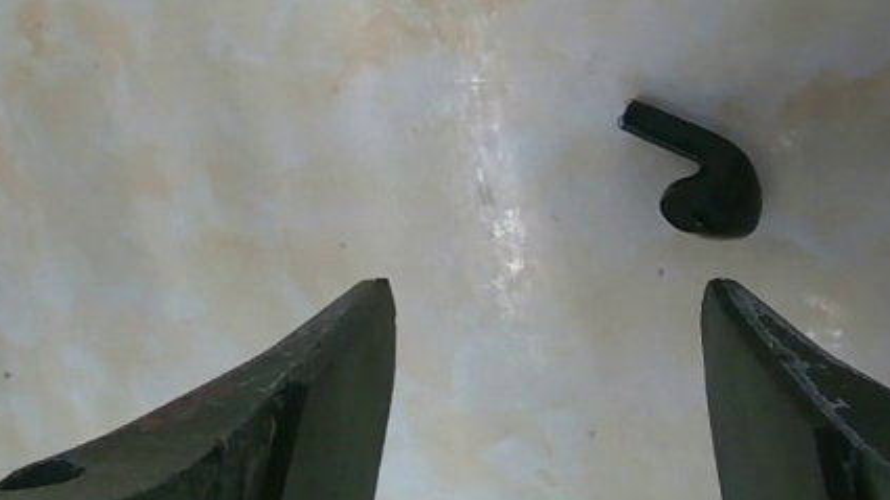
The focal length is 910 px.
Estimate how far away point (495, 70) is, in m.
0.179
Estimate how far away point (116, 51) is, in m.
0.222
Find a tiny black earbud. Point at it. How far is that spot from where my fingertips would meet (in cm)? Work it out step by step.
Where the fingertips would meet: at (548, 296), depth ≈ 14.9 cm
Tiny black earbud: at (710, 206), depth ≈ 16.6 cm
Forward = object depth - fingertip depth = 16.6 - 14.9 = 1.7 cm
Right of the fingertips ≈ 2.9 cm
Down from the fingertips ≈ -1.4 cm
Total distance = sqrt(forward^2 + right^2 + down^2) = sqrt(1.7^2 + 2.9^2 + (-1.4)^2) = 3.6 cm
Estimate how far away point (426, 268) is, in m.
0.201
